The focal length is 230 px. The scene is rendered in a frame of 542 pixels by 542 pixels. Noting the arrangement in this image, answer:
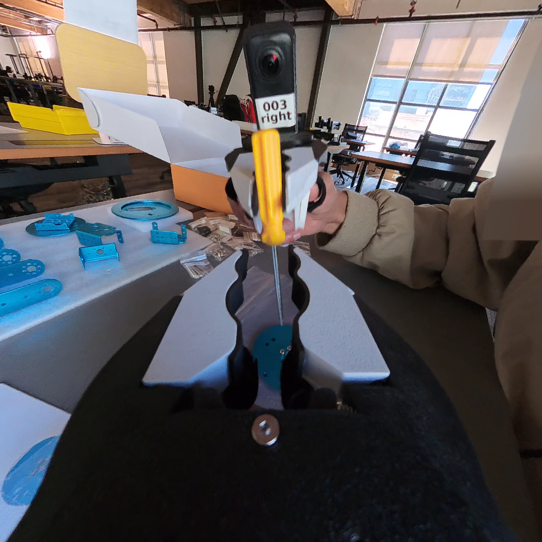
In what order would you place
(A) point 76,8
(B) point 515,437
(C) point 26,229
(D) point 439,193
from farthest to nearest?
(D) point 439,193
(A) point 76,8
(C) point 26,229
(B) point 515,437

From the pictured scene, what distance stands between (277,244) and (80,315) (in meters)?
0.250

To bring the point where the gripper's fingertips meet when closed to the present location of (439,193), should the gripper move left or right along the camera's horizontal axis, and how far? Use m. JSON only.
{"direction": "right", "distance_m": 1.509}

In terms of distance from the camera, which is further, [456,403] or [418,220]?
[418,220]

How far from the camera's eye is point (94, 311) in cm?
26.3

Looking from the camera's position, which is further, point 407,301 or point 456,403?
point 407,301

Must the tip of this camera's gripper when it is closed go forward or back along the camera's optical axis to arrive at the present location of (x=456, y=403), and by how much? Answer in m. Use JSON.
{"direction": "forward", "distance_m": 0.071}

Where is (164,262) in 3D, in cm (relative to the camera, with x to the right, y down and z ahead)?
(-16.5, -1.3, 35.1)

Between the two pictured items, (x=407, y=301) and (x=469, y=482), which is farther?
(x=407, y=301)

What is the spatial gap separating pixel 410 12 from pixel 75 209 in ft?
21.318

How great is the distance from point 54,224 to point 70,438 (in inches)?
18.23

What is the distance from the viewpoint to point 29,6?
184.19 inches

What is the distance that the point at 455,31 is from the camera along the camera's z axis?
13.110 ft

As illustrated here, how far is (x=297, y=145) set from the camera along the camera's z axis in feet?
0.703

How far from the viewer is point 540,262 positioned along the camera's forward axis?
246 millimetres

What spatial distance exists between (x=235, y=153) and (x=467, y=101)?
625.4 cm

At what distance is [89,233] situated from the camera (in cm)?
34.6

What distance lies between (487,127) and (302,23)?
172.58 inches

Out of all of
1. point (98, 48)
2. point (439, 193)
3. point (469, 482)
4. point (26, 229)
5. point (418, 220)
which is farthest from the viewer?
point (439, 193)

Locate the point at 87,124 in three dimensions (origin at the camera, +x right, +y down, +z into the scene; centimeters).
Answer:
(-93.5, -74.8, 115.8)

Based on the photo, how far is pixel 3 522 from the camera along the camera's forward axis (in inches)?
5.13

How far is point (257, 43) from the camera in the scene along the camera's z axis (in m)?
0.190

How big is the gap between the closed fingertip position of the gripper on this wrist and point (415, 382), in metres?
0.108

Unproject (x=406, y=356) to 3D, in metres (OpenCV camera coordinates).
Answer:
(0.042, 0.026, 0.070)

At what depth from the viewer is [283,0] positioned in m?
4.568

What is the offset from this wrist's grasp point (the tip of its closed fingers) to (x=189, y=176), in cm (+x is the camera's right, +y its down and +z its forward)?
(-19.1, -20.7, 38.0)

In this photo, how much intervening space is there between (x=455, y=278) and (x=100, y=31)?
1404 millimetres
